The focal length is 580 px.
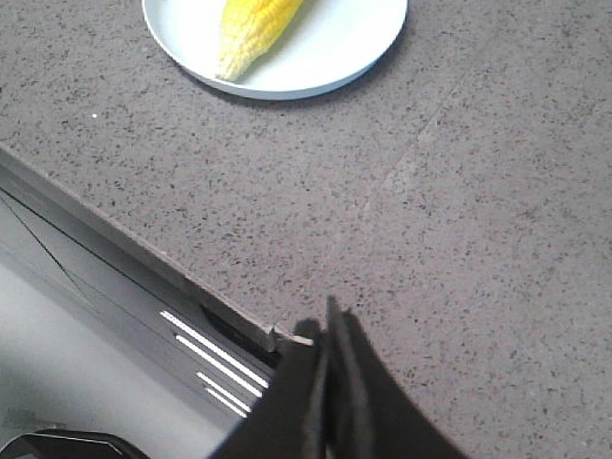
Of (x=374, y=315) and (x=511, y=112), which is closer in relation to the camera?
(x=374, y=315)

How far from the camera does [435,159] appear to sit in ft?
1.186

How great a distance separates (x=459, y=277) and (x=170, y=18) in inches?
10.38

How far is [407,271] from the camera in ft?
1.068

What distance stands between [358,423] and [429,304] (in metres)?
0.247

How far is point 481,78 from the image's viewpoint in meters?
0.394

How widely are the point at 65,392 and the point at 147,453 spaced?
0.207 m

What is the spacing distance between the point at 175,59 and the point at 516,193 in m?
0.230

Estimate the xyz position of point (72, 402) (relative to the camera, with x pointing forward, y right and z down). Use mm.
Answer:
(1165, -455, 335)

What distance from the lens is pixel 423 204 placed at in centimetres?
34.6

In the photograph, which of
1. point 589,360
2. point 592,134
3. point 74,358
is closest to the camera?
point 589,360

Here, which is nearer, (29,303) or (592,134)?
(592,134)

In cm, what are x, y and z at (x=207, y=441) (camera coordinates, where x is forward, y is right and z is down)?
(114.8, -19.0, 40.9)

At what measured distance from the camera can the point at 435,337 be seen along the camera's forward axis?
1.011ft

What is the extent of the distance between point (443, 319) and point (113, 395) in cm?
101.3

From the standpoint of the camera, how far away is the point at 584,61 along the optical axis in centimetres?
40.3

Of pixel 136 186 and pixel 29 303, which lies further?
pixel 29 303

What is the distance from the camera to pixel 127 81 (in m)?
0.384

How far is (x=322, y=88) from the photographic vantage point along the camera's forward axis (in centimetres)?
36.8

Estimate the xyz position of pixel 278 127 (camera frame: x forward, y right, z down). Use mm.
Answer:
(370, -17, -66)

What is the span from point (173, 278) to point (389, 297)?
0.410 ft

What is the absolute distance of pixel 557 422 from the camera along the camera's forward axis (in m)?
0.290

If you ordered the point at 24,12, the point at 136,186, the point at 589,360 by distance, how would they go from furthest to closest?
the point at 24,12 > the point at 136,186 > the point at 589,360
